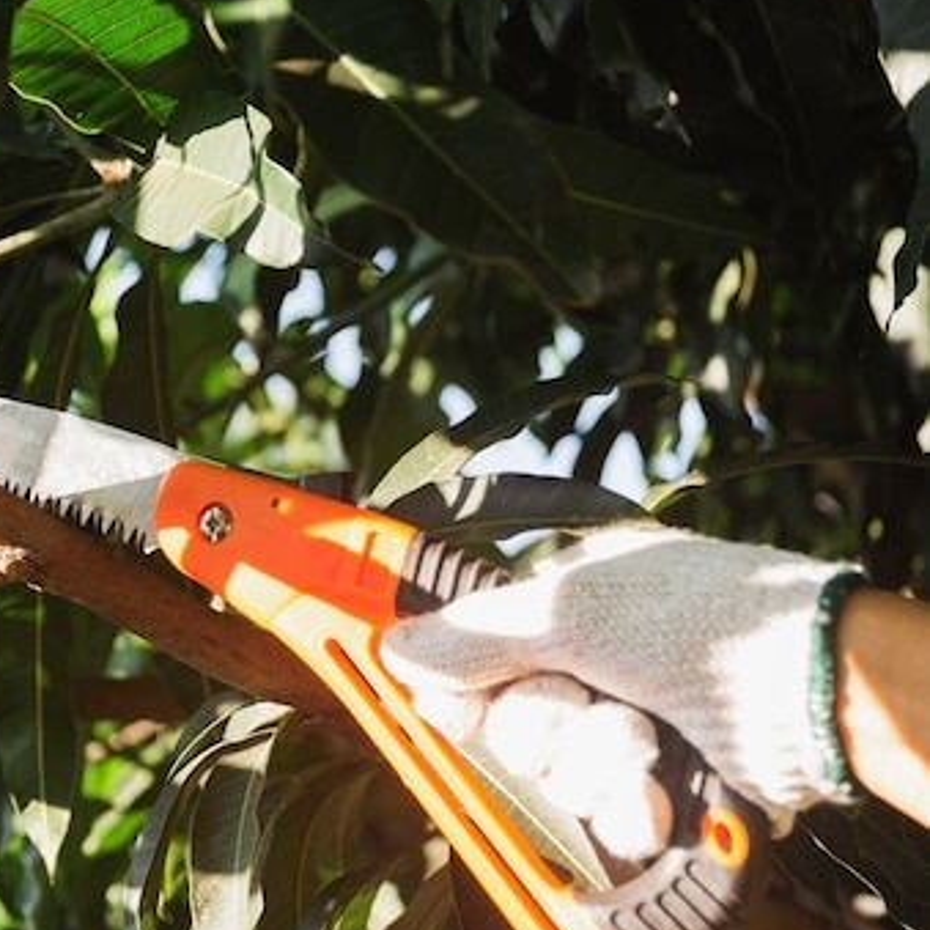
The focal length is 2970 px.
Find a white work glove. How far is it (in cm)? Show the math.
Location: (646, 659)
Opposite edges: (388, 665), (832, 681)
Apparent size = sqrt((832 - 388)**2 + (681 - 665)**2) = 444 px
True size ~ 16.1 cm
Depth = focal length * true size / apparent size = 2970 * 16.1 / 444 = 107.7 cm
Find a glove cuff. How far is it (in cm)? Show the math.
Location: (829, 687)
Opposite edges: (832, 577), (832, 796)
Apparent size = 796 - 577 = 219 px
True size ~ 7.5 cm
Depth = focal length * true size / apparent size = 2970 * 7.5 / 219 = 101.7 cm
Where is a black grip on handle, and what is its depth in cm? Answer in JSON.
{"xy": [698, 796], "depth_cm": 107.0}
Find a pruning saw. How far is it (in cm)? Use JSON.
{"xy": [338, 640], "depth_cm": 114.3}
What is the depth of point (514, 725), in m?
1.108
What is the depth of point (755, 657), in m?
1.036
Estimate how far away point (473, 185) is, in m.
1.040
